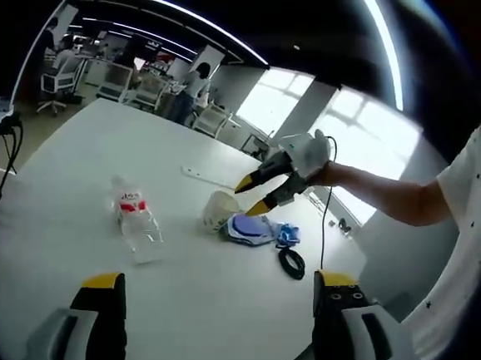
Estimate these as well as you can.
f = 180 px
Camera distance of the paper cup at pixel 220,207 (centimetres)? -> 35.2 cm
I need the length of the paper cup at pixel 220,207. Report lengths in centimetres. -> 8.9 cm
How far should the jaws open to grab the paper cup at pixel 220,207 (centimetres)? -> 5.8 cm
